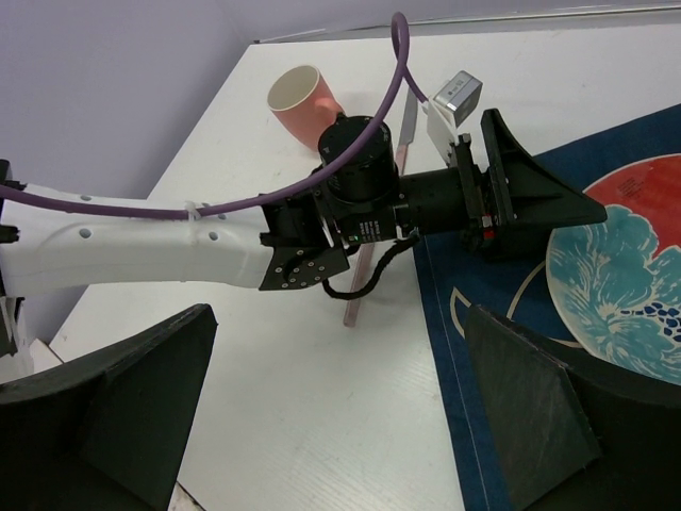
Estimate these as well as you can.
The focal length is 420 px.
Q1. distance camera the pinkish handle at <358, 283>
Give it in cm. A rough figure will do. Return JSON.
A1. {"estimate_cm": 48}

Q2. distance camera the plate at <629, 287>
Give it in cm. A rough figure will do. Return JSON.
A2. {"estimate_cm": 35}

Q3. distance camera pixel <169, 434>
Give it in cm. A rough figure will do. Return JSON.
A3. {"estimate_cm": 11}

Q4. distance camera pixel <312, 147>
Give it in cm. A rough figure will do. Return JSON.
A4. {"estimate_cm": 61}

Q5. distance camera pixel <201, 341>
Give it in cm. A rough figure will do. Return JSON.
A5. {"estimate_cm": 14}

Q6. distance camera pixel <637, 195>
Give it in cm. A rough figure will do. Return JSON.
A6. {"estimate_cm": 37}

